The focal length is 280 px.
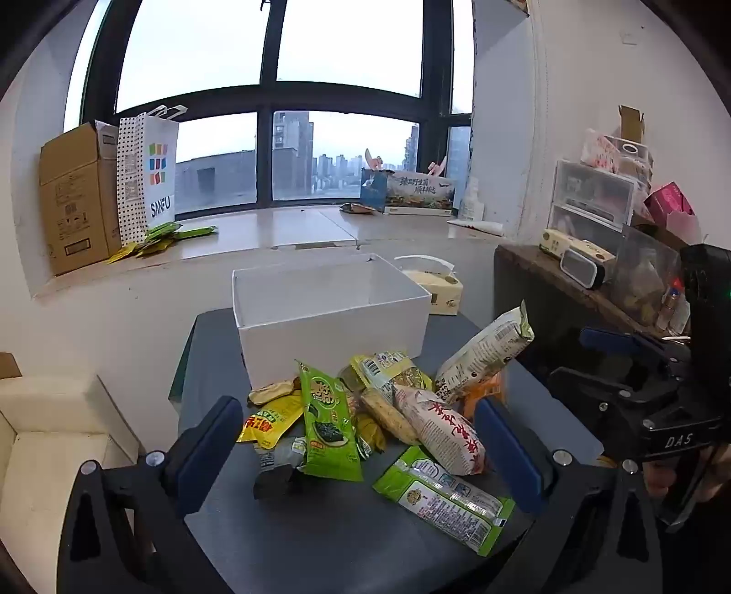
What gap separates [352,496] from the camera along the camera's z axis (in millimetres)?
263

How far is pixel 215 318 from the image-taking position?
1.804 ft

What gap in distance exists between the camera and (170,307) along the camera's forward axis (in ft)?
1.739

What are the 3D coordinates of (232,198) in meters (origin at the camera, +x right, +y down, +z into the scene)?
(-0.511, -0.471, 0.972)

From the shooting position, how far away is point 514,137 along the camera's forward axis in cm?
68.9

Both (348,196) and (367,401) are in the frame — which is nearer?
(367,401)

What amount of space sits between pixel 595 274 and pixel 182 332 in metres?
1.007

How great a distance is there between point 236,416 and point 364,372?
28.8 cm

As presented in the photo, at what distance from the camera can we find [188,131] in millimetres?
748

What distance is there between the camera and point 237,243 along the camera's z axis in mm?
581

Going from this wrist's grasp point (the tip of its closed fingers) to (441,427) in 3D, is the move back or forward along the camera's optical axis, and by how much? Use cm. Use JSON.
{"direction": "forward", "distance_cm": 15.9}

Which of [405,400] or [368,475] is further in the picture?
[405,400]

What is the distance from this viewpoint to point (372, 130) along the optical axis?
3.314 ft

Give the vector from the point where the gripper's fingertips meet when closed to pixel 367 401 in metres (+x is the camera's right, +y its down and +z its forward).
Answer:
(0.008, 0.067, 0.195)

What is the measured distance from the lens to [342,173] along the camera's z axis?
1076 mm

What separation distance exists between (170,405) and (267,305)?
1.566 ft

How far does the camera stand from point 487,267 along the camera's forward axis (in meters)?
0.824

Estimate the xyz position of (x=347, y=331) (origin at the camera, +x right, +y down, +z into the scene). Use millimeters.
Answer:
(-17, 20, 384)

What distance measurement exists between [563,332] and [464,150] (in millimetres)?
919

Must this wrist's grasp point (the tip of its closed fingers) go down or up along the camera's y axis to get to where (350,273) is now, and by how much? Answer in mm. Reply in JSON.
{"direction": "up", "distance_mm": 122}

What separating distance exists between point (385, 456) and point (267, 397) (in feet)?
0.546

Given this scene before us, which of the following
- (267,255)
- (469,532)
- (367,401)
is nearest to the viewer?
(469,532)

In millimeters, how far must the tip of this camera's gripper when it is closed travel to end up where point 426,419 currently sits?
209

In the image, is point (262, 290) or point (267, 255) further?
point (267, 255)

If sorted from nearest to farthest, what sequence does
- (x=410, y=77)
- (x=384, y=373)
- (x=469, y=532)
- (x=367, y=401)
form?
(x=469, y=532) → (x=367, y=401) → (x=384, y=373) → (x=410, y=77)

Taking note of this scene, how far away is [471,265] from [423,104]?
0.810 meters

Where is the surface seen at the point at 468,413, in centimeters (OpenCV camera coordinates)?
(14.8, 13.2, 34.8)
